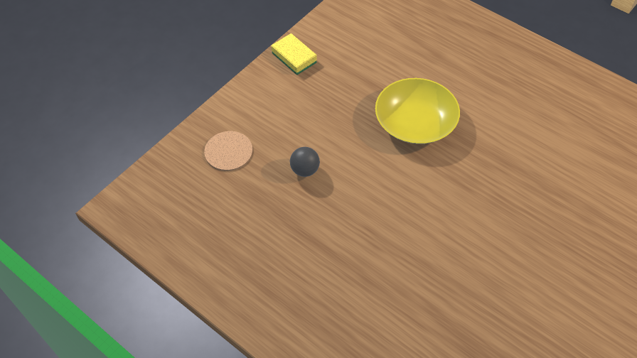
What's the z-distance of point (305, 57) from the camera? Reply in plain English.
Depth: 1.54 m.

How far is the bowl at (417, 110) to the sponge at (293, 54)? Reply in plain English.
approx 0.29 m

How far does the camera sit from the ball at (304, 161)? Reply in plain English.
Approximately 1.35 m.

